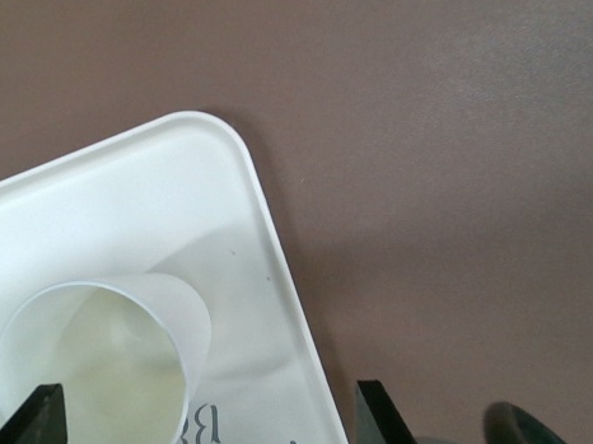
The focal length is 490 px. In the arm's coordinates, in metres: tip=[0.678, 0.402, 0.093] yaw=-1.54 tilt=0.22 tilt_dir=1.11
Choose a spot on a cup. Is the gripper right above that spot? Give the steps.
Cup: pixel (125, 341)
Where the gripper would land: (253, 324)
Gap right in the image ≈ -0.066 m
Gap up in the image ≈ -0.008 m
Image right, in the arm's axes = (cos(yaw), sin(yaw)) = (cos(-1.54), sin(-1.54)) = (0.031, -1.000)
Image up, in the arm's axes = (-sin(yaw), cos(yaw)) = (1.000, 0.031)
Move = gap right × image right + gap up × image up = -0.066 × (0.031, -1.000) + (-0.008) × (1.000, 0.031) = (-0.010, 0.066) m
Goal = tip + move = (0.678, 0.402) + (-0.010, 0.066) = (0.668, 0.468) m
Length of the move = √((-0.010)² + 0.066²) = 0.067 m
Lined up (within 0.02 m)? 0.067 ≥ 0.02, so no
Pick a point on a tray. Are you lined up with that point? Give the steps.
Tray: pixel (164, 196)
Where the gripper would land: (253, 324)
Gap right in the image ≈ -0.045 m
Gap up in the image ≈ 0.066 m
Image right, in the arm's axes = (cos(yaw), sin(yaw)) = (cos(-1.54), sin(-1.54)) = (0.031, -1.000)
Image up, in the arm's axes = (-sin(yaw), cos(yaw)) = (1.000, 0.031)
Move = gap right × image right + gap up × image up = -0.045 × (0.031, -1.000) + 0.066 × (1.000, 0.031) = (0.065, 0.047) m
Goal = tip + move = (0.678, 0.402) + (0.065, 0.047) = (0.743, 0.449) m
Length of the move = √(0.065² + 0.047²) = 0.080 m
Lined up (within 0.02 m)? 0.080 ≥ 0.02, so no
